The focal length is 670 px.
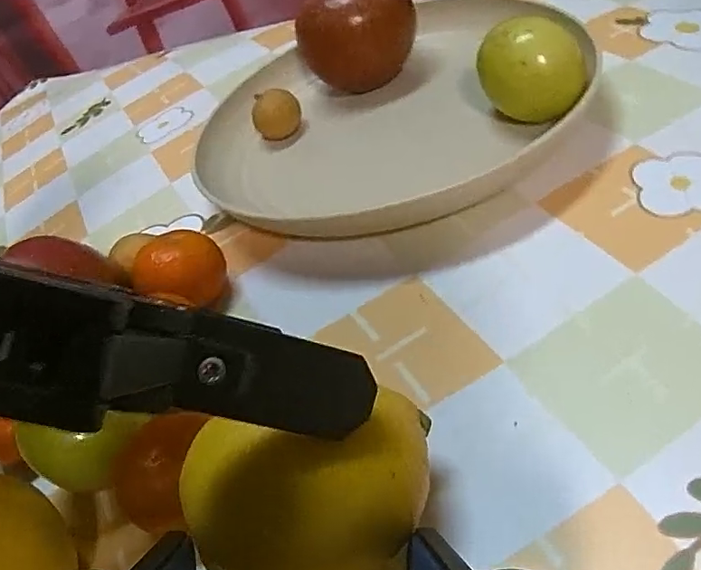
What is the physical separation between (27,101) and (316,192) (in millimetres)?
483

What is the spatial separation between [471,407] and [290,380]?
8.8 centimetres

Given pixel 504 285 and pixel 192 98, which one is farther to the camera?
pixel 192 98

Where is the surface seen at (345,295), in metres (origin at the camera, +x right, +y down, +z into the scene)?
(-0.002, 0.004, 0.252)

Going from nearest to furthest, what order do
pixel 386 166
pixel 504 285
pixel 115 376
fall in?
pixel 115 376, pixel 504 285, pixel 386 166

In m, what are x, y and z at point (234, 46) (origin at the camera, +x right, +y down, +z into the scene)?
(-0.086, -0.187, 0.499)

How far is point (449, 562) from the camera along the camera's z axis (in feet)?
0.360

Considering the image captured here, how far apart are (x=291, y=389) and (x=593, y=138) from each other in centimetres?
20.2

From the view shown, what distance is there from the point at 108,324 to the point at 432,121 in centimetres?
24.9

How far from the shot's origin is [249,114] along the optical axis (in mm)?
357

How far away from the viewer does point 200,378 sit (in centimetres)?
11.6

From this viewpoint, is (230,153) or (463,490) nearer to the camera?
(463,490)

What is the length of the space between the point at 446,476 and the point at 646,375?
0.218 feet

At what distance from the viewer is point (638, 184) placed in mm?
242

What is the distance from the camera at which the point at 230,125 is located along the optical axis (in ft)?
1.142

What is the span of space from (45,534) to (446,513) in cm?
11.9

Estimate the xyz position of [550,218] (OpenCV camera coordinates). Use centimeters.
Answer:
(7.5, -2.6, 24.5)

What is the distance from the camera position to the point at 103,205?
0.378 m

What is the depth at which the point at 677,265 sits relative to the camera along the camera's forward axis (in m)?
0.209

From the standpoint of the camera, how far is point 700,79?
0.920ft

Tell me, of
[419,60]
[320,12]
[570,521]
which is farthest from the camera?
[419,60]

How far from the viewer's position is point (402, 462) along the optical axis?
5.24 inches
